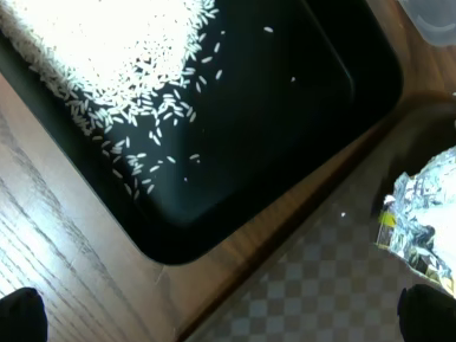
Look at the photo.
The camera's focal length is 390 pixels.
- How far away along the pointing direction is the silvery-white wrapper from the gripper fingertips?
A) 6.3cm
B) 13.7cm
- B)
- Camera distance of the black tray at (277, 123)?
A) 38.9cm
B) 91.8cm
C) 59.7cm
D) 25.3cm
- D)
- Is the gripper to the left of the silvery-white wrapper in the image?
A) No
B) Yes
- B)
- Tell me the sideways distance I'd have to cover to line up with the black tray at (277, 123).
A) 3.8cm right
B) 3.8cm left
- A)
